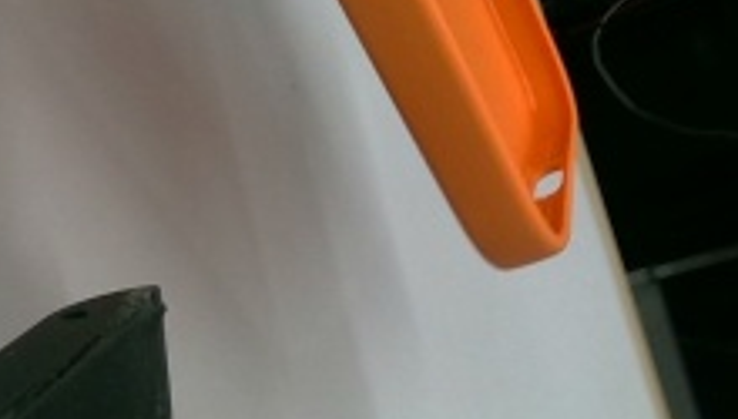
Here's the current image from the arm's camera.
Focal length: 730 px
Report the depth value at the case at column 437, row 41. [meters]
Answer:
0.10 m
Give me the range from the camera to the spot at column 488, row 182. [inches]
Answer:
4 in
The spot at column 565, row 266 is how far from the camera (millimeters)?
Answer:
357 mm
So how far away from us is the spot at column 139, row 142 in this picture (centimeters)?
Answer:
16 cm
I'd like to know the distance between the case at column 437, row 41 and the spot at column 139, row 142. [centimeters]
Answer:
9 cm
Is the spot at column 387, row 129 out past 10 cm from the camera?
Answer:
Yep
